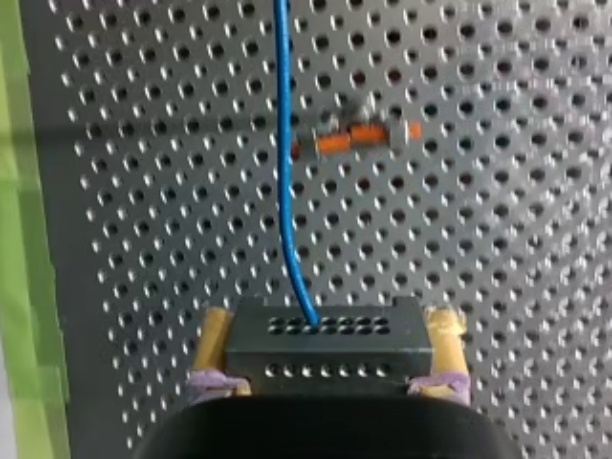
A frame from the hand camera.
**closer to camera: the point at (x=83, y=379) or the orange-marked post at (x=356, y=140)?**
The orange-marked post at (x=356, y=140).

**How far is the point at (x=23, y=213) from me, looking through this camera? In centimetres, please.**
35.6 cm.

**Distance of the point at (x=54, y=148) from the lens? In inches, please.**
13.6 in.

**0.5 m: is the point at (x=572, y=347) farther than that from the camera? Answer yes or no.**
No.

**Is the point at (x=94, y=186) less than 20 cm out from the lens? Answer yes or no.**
No.

